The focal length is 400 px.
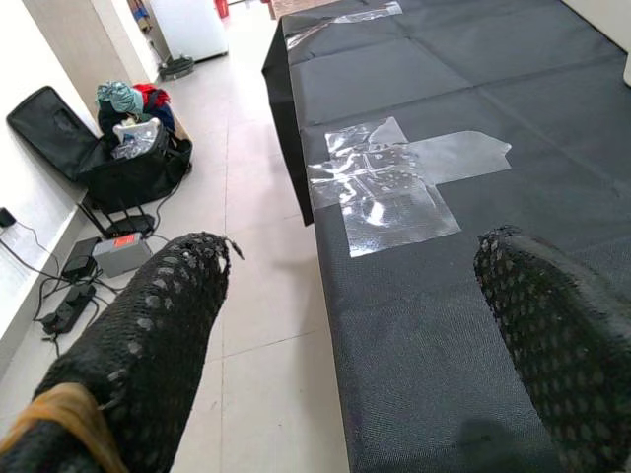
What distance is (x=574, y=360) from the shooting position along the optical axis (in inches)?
2.50

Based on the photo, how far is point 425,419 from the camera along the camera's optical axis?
150 millimetres

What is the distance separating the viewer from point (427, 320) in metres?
0.184

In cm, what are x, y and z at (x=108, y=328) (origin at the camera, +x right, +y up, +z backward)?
(-3.1, -1.5, -6.0)

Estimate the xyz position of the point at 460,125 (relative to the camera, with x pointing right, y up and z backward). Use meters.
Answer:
(0.114, 0.083, -0.316)

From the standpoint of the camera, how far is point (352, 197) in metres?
0.274

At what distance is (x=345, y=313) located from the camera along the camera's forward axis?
198 mm

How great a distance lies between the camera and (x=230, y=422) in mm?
916

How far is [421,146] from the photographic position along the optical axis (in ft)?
1.002

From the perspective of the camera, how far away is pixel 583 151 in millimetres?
255

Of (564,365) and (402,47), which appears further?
(402,47)

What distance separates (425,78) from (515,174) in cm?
19.5

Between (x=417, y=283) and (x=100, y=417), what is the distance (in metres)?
0.169

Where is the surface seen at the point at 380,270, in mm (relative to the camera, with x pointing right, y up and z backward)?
(34, -21, -215)

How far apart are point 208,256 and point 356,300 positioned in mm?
125

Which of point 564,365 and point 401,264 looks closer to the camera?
point 564,365

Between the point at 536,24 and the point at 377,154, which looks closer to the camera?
the point at 377,154

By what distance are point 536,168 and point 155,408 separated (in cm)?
26.1

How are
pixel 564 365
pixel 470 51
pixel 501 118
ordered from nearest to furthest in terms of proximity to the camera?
pixel 564 365
pixel 501 118
pixel 470 51

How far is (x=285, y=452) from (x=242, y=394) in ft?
0.614

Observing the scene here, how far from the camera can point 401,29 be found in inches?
21.90

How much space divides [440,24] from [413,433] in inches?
21.16

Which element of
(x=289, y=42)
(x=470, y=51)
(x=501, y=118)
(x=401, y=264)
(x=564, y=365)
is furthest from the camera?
(x=289, y=42)
